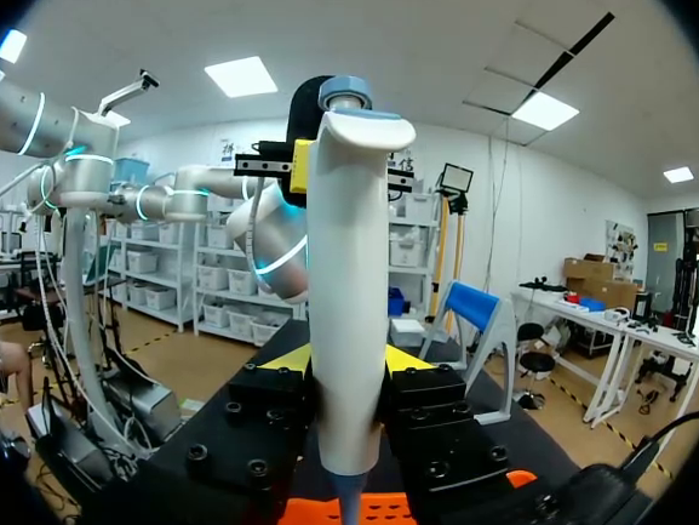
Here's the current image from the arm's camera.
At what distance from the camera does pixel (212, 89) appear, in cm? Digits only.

196.0

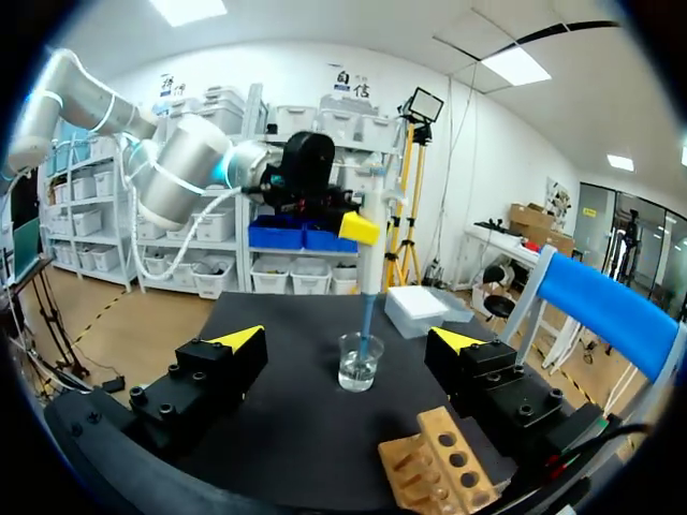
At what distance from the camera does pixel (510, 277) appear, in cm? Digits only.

247.2

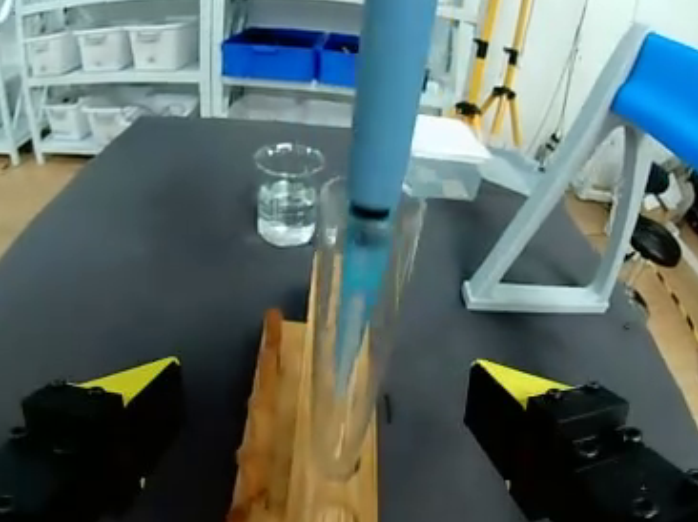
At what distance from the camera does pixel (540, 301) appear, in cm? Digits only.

34.9

